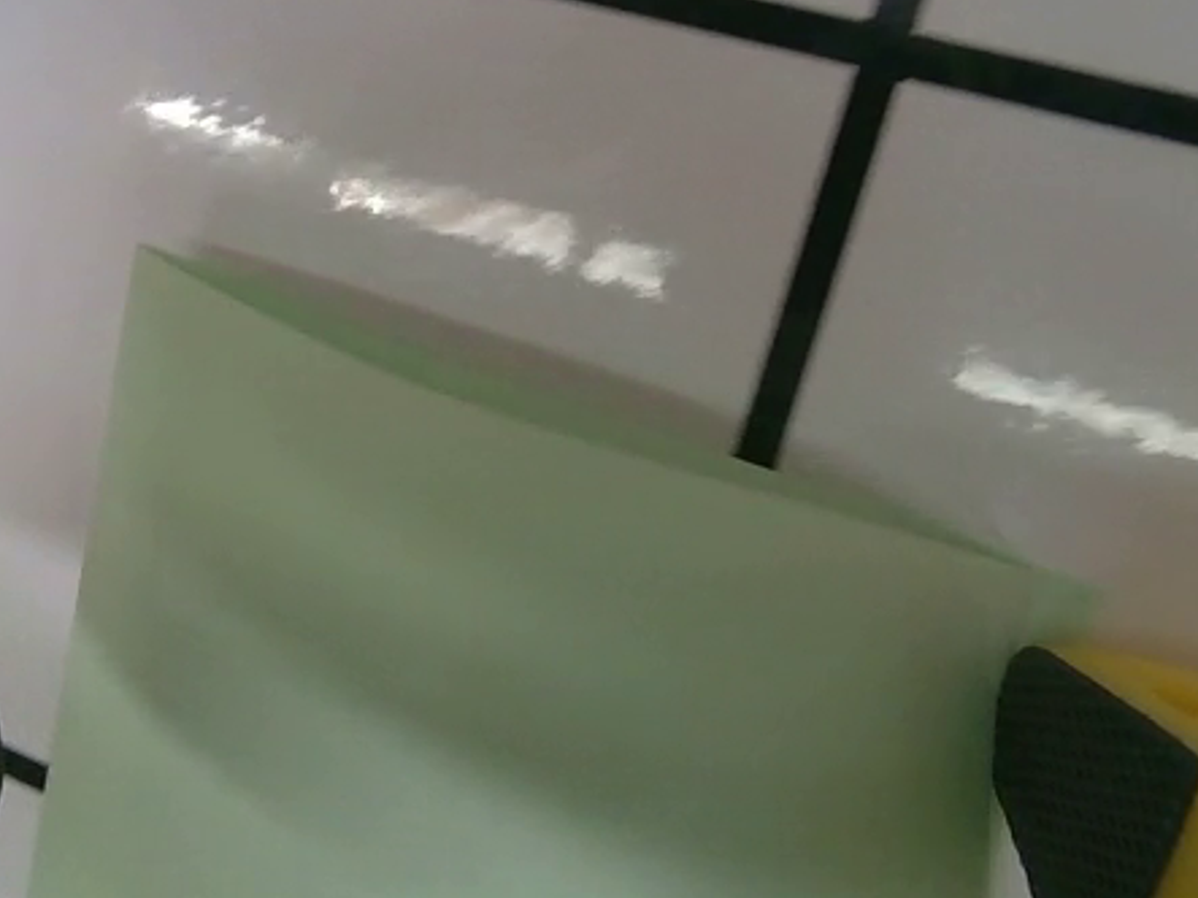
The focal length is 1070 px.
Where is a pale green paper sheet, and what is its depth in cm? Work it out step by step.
Location: (455, 666)
Endpoints: (81, 603), (985, 754)
Apparent span = √((985 − 81)² + (754 − 603)²) = 917 px
True span ≈ 9.3 cm
Distance = focal length × true span / apparent span = 1070 × 9.3 / 917 = 10.9 cm
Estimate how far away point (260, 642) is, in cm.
11.3
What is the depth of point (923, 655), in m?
0.095
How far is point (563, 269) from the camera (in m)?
0.100
